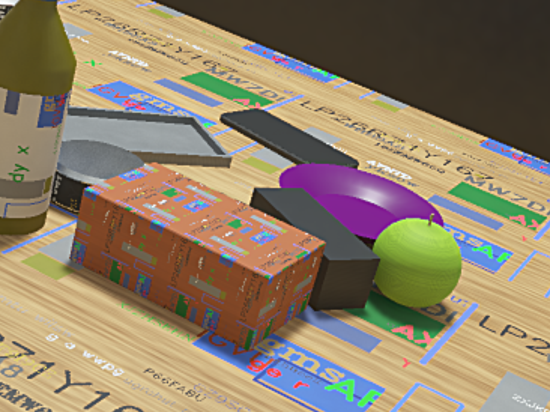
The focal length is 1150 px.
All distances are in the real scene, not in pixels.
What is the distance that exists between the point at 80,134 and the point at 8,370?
399 millimetres

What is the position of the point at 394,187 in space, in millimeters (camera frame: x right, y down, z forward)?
(117, -18, 1119)

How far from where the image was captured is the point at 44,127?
2.755 feet

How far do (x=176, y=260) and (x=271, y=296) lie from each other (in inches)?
2.85

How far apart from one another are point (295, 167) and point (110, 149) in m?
0.196

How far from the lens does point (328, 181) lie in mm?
1106

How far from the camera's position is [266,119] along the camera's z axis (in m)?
1.231

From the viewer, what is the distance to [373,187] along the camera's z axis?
1118 mm

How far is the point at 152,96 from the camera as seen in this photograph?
122.7 centimetres

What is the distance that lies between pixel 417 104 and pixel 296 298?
64.1 cm

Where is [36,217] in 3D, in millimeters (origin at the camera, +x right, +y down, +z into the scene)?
(-180, 9, 877)

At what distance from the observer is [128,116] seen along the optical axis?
1137 mm

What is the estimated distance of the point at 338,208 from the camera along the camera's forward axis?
107.0cm

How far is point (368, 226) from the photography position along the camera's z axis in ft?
3.443

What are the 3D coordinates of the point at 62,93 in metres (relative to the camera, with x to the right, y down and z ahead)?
(-0.154, -0.081, 0.839)

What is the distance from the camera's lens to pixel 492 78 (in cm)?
138.6

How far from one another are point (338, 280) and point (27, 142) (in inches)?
9.95
